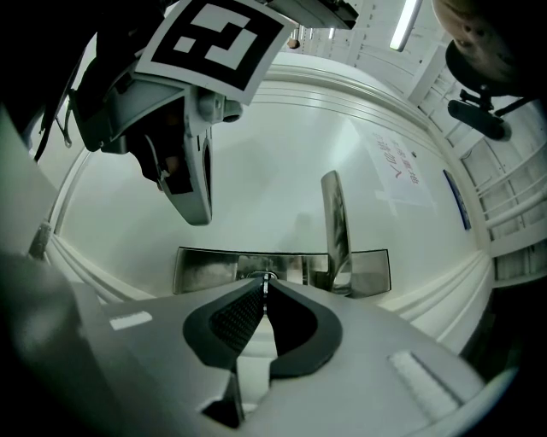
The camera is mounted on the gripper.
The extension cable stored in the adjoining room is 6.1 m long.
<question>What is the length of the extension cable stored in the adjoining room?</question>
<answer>The extension cable is 6.1 m long.</answer>
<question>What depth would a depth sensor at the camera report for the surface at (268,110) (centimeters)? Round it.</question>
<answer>31 cm.</answer>
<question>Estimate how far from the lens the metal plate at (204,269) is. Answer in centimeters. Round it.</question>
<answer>16 cm.</answer>
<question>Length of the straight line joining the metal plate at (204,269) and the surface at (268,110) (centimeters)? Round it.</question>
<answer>41 cm.</answer>
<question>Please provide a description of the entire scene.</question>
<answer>A wide-angle view shows a gripper with dark fingertips pointing towards a white door-like panel fitted with a metal plate and an upright metal handle. Another piece of equipment bearing a black-and-white square marker enters from the upper left. A sheet with reddish writing is on the panel, and a bright light is visible overhead.</answer>
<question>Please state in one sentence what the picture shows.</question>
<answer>The picture shows a robotic or hand-held gripper in front of a white panel with a metal handle, with other equipment at the upper left.</answer>
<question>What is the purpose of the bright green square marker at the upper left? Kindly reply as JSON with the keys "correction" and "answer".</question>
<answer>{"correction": "The square marker at the upper left is black and white, not bright green.", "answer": "Its purpose is not stated in the picture, but its pattern resembles a fiducial marker, a type commonly used for visual tracking."}</answer>
